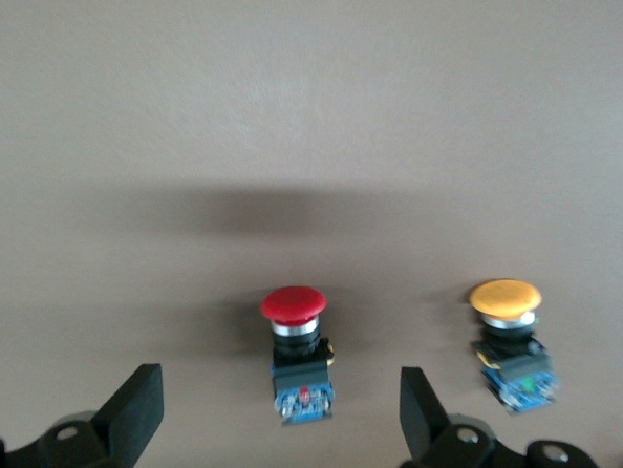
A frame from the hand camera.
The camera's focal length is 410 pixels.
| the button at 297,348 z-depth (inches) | 9.4 |
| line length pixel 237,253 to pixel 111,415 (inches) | 5.6 |
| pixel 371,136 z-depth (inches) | 9.6 |
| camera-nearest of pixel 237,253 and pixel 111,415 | pixel 111,415 |
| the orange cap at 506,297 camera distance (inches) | 9.8 |
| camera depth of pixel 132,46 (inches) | 8.8 |
